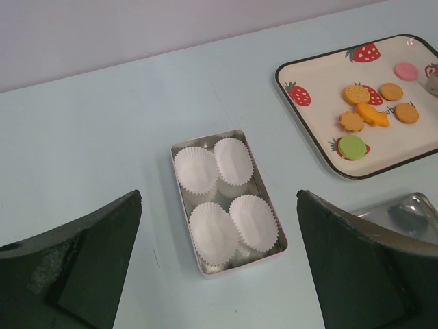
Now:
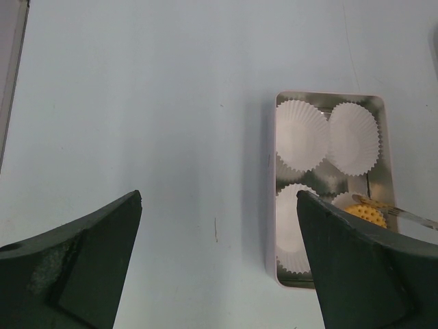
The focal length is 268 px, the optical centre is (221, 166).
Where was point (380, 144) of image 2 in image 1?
[251, 159]
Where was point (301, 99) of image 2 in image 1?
[191, 145]
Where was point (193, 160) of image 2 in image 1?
hidden
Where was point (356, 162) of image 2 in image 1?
[240, 176]
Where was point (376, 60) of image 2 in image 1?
[240, 106]
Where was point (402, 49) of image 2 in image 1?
[255, 95]
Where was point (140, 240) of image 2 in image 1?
hidden
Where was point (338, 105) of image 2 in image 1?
[217, 142]
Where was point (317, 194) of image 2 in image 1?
[222, 206]
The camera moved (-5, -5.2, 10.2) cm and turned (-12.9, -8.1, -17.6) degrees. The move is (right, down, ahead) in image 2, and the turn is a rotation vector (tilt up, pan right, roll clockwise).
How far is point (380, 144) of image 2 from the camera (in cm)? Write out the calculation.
Match in image 1: (251, 159)
Lens distortion: small
Corrected for the turn = (251, 159) rotated by (12.9, 8.1, 17.6) degrees = (302, 113)
Parallax in x = 302 − 380 = -78 px
Pixels from centre = 302 − 221 = 81 px
Depth = (focal length × move right − pixels from centre × move ahead) ÷ parallax = (268 × (-5) − 81 × 10.2) ÷ (-78) = (-1340 − 826.2) ÷ (-78) = -2166.2 ÷ (-78) = 27.8 cm
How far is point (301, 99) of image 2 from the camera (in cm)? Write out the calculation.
Match in image 1: (191, 145)
Lens distortion: small
Corrected for the turn = (191, 145) rotated by (12.9, 8.1, 17.6) degrees = (246, 81)
Parallax in x = 246 − 301 = -55 px
Pixels from centre = 246 − 221 = 25 px
Depth = (focal length × move right − pixels from centre × move ahead) ÷ parallax = (268 × (-5) − 25 × 10.2) ÷ (-55) = (-1340 − 255) ÷ (-55) = -1595 ÷ (-55) = 29.0 cm
